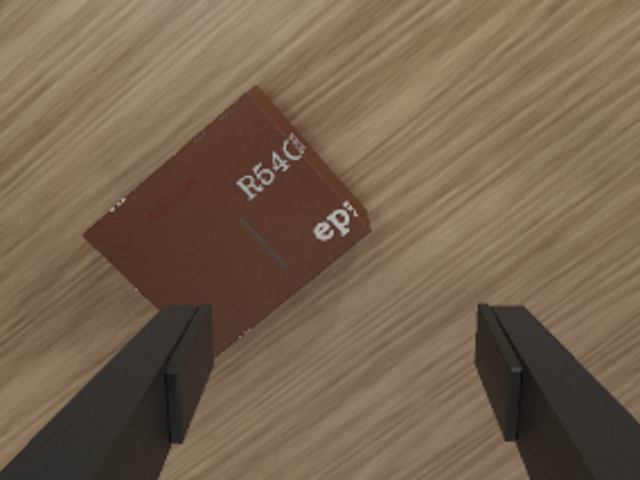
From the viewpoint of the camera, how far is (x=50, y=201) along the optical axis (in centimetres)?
25.4

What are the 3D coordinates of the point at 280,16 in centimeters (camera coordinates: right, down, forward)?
(-1.5, -8.7, 22.6)

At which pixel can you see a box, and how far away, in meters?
[233,219], 0.225 meters

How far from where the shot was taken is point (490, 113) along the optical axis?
0.780ft

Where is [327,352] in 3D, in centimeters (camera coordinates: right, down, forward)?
(0.4, 4.9, 27.6)

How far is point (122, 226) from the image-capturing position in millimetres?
226

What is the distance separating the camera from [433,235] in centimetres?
25.6

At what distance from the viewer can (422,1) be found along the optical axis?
0.223 m

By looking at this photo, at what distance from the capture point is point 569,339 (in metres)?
0.272

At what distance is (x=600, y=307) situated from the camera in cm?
26.6

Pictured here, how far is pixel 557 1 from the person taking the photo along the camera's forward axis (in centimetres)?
22.2
